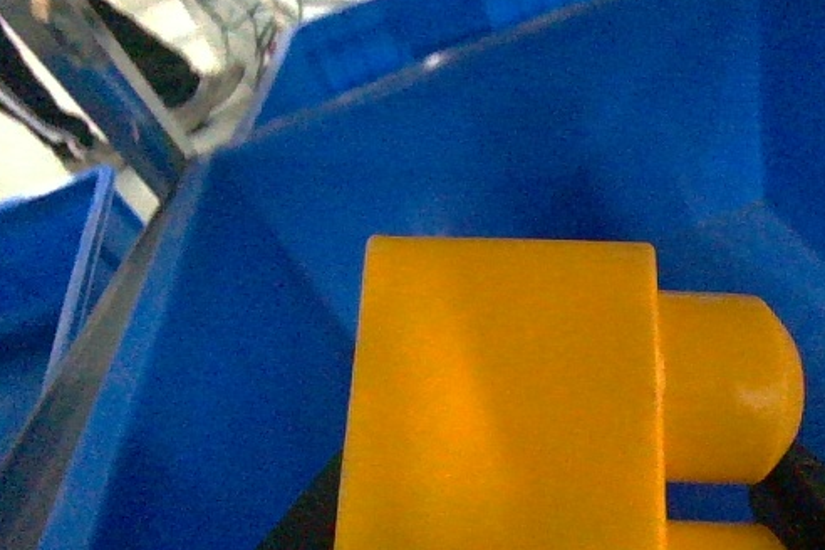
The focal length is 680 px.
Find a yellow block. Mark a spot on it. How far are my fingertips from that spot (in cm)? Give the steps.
Where the fingertips would meet: at (556, 465), depth ≈ 10.0 cm
Yellow block: at (510, 480), depth ≈ 7.2 cm
Ahead = object depth - fingertip depth = 7.2 - 10.0 = -2.8 cm
Right of the fingertips ≈ -0.7 cm
Down from the fingertips ≈ -0.5 cm
Straight-line distance = √(ahead² + right² + down²) = √((-2.8)² + (-0.7)² + (-0.5)²) = 2.9 cm
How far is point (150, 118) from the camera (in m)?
0.67
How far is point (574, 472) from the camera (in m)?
0.07
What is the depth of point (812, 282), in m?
0.41
